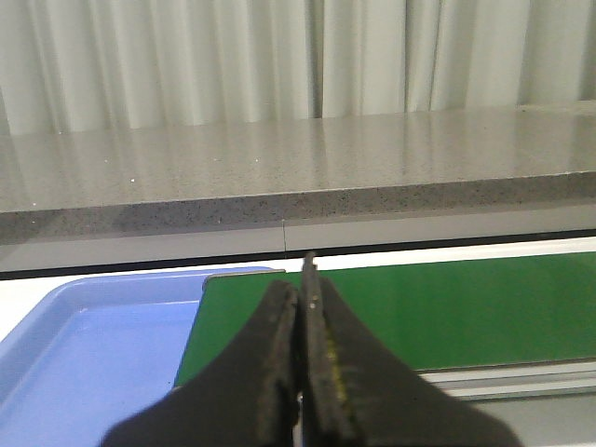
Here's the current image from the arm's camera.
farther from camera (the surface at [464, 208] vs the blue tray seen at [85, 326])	The surface at [464, 208]
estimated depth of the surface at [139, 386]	40.0 cm
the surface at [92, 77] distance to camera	109.8 cm
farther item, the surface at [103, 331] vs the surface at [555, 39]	The surface at [555, 39]
